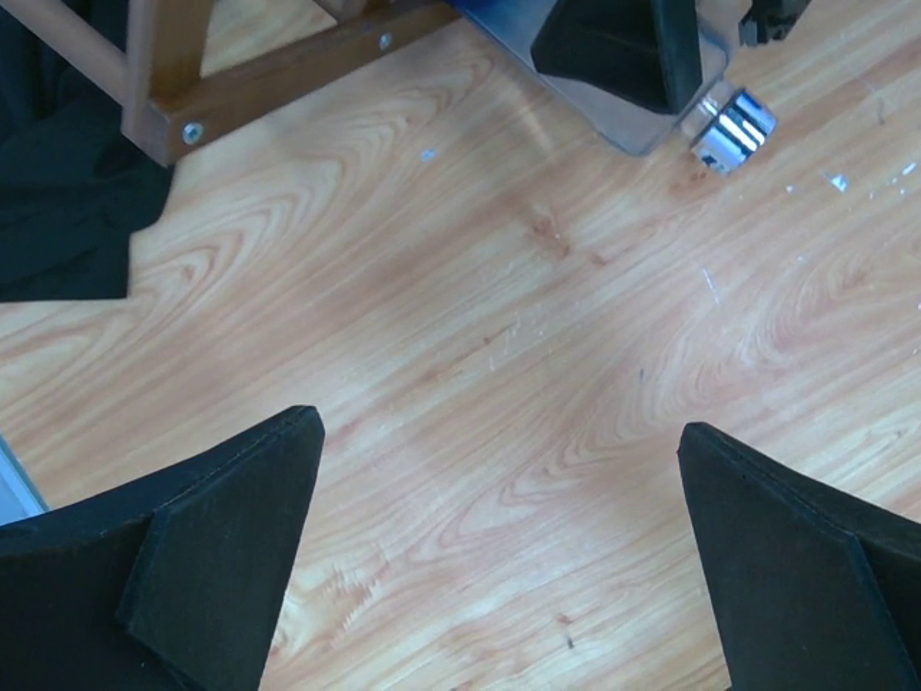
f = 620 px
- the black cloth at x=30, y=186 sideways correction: left 23.2 centimetres
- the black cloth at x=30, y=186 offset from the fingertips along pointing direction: 16.8 centimetres
